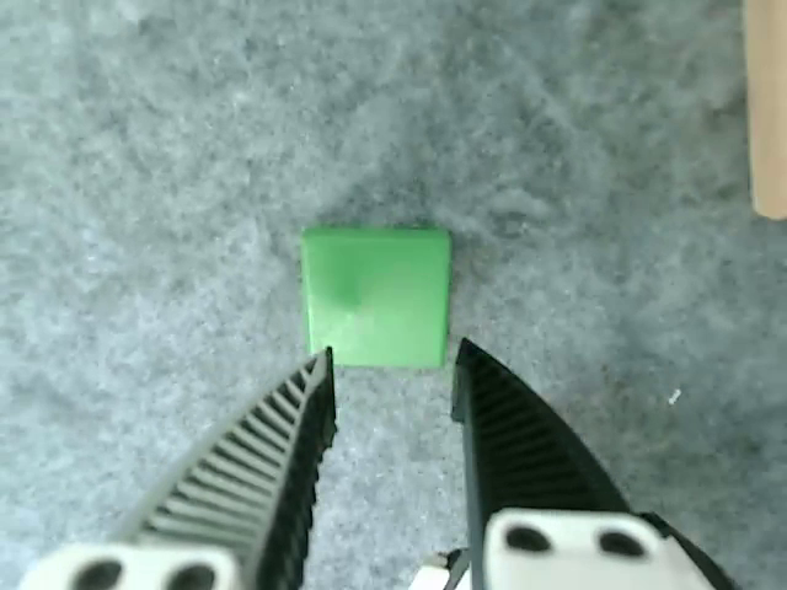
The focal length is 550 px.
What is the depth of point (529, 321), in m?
0.149
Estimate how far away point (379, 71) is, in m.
0.125
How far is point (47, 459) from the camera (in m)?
0.166
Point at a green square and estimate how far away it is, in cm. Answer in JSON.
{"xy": [374, 295], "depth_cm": 13.7}
